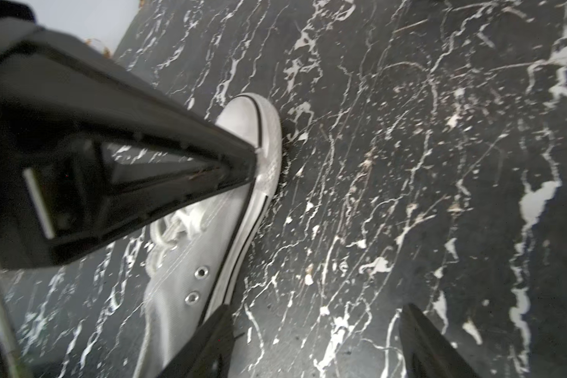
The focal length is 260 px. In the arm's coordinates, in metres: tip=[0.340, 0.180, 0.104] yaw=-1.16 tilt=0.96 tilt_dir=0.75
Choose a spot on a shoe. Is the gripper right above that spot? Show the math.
Shoe: at (201, 237)
Spot straight below the gripper: (385, 308)
Offset right in the picture: about -0.126 m
Offset up in the picture: about 0.045 m
Picture right, in the arm's axes = (cos(yaw), sin(yaw)) = (cos(-1.16), sin(-1.16)) = (0.399, -0.917)
Picture up, in the arm's axes = (-sin(yaw), cos(yaw)) = (0.917, 0.399)
Move = offset right * picture right + offset up * picture up = -0.126 * (0.399, -0.917) + 0.045 * (0.917, 0.399) = (-0.009, 0.133) m
Target = tip + move = (0.340, 0.180) + (-0.009, 0.133) = (0.331, 0.313) m
Distance to move = sqrt((-0.009)^2 + 0.133^2) = 0.133 m
Lined up (within 0.02 m)? 0.133 >= 0.02, so no
